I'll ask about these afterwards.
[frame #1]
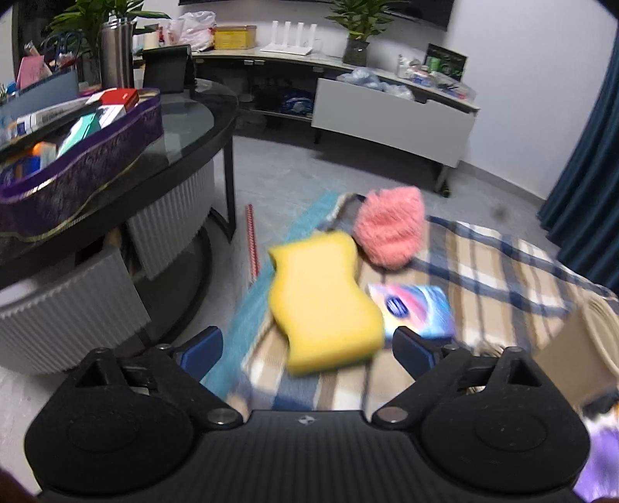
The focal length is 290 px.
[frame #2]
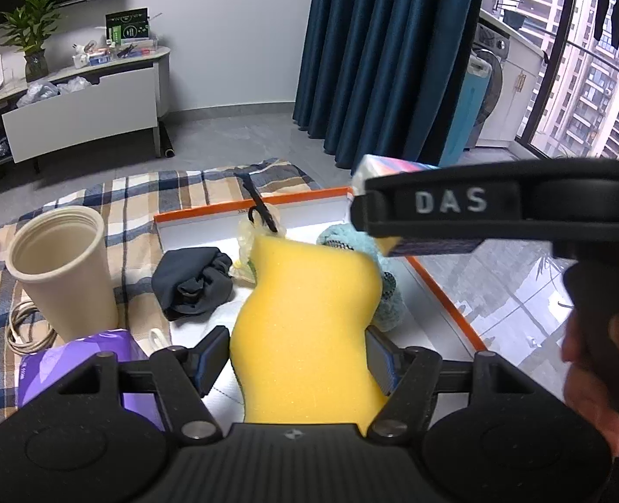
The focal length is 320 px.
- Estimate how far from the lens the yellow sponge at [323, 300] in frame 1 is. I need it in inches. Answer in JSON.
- {"value_in": 7.9}
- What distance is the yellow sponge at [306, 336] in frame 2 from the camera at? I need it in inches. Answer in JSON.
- {"value_in": 5.0}
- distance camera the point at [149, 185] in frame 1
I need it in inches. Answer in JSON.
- {"value_in": 10.2}
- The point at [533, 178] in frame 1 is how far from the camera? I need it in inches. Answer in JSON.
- {"value_in": 50.6}
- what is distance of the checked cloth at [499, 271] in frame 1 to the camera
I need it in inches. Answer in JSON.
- {"value_in": 12.5}
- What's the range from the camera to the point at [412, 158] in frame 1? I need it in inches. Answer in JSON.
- {"value_in": 55.3}
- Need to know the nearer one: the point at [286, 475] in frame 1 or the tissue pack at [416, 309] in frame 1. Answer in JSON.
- {"value": "point at [286, 475] in frame 1"}
